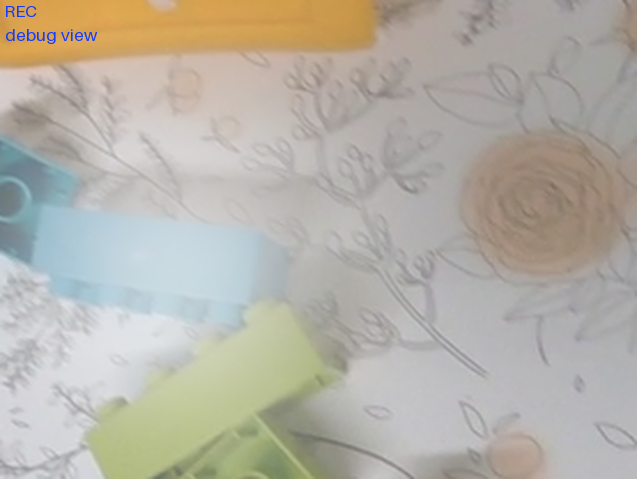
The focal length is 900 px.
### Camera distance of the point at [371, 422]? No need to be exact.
~24 cm.

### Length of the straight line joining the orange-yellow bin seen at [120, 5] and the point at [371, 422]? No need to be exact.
~13 cm.

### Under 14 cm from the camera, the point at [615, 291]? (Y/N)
N.

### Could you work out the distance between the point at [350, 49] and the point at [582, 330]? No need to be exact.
~9 cm.

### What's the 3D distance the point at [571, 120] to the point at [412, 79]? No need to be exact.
~4 cm.

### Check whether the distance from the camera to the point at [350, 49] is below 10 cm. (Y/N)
N.

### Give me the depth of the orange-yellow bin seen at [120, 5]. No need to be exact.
~24 cm.

